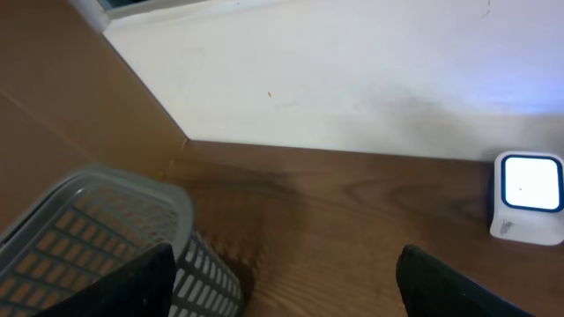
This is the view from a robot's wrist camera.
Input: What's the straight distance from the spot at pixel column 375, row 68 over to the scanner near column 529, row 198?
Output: 30.1 centimetres.
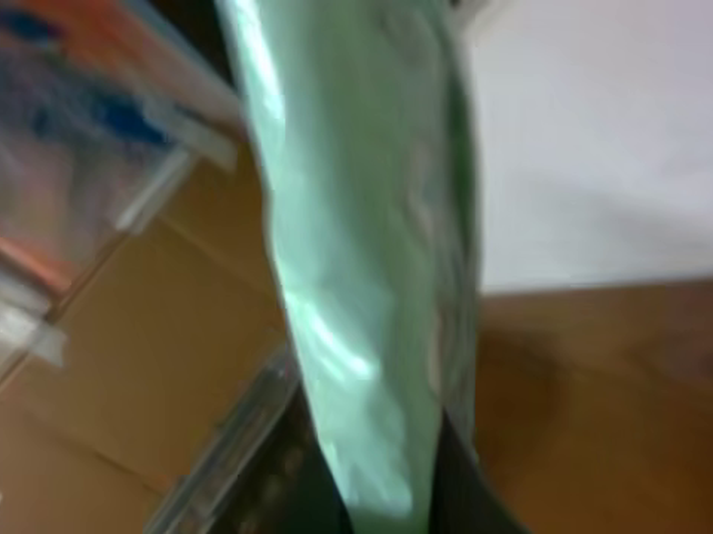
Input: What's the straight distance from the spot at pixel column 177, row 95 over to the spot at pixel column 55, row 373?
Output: 53.6 centimetres.
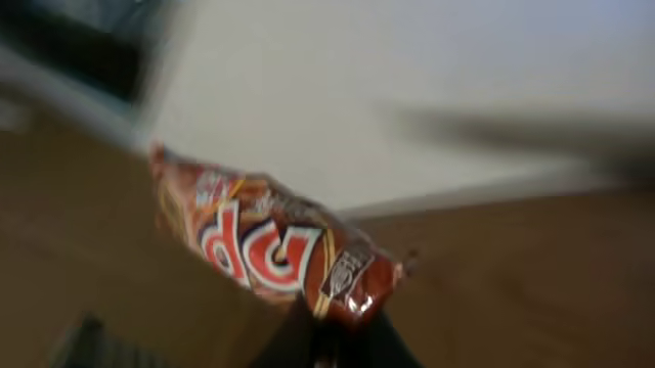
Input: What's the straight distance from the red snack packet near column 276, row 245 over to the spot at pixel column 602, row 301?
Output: 28.6 centimetres.
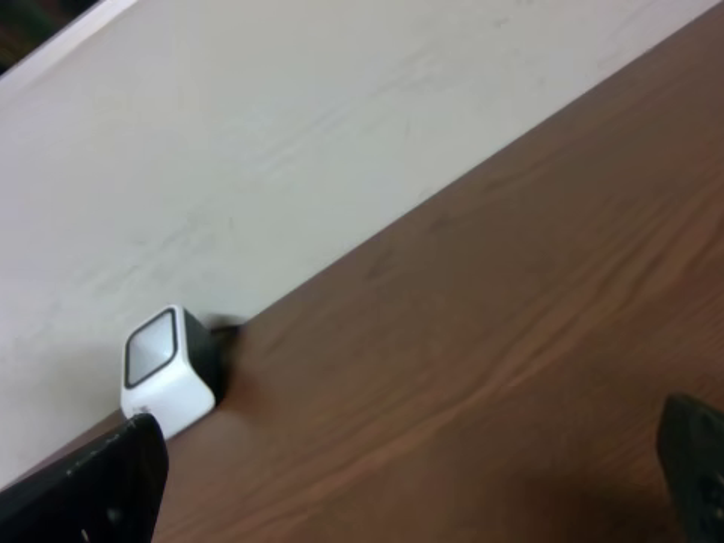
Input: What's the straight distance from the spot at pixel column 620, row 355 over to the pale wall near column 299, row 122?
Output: 42.1 centimetres.
